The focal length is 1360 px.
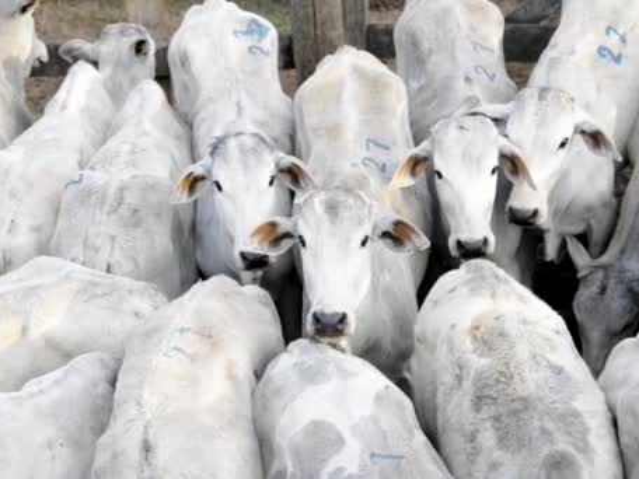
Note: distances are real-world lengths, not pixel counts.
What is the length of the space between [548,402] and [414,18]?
11.8 ft

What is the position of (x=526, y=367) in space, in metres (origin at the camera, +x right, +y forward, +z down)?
(0.66, 4.35, 0.41)

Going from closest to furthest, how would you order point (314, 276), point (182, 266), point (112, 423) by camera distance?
point (112, 423) < point (314, 276) < point (182, 266)

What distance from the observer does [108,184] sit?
5937mm

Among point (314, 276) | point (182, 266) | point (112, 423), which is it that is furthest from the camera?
point (182, 266)

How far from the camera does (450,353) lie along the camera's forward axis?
464 cm

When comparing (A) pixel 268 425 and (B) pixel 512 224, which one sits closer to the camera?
(A) pixel 268 425

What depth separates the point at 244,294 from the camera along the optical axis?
506cm

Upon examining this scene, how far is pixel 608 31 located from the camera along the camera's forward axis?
22.4 ft

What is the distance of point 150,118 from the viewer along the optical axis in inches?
264

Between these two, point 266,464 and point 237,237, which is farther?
point 237,237

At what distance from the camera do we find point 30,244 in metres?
5.93

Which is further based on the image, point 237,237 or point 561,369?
point 237,237

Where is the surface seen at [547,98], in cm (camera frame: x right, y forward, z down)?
(100, 599, -62)

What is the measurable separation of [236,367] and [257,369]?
219 millimetres

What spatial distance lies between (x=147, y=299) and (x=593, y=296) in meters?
1.93

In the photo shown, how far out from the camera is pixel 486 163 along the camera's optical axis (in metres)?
5.68

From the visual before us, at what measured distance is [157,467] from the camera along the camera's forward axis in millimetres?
3904

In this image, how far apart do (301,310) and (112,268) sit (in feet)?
2.89

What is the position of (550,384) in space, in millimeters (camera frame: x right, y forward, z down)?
(723, 4280, 455)

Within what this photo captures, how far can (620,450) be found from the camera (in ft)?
13.8

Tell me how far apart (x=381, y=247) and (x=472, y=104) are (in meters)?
1.10

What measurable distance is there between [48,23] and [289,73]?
283 centimetres
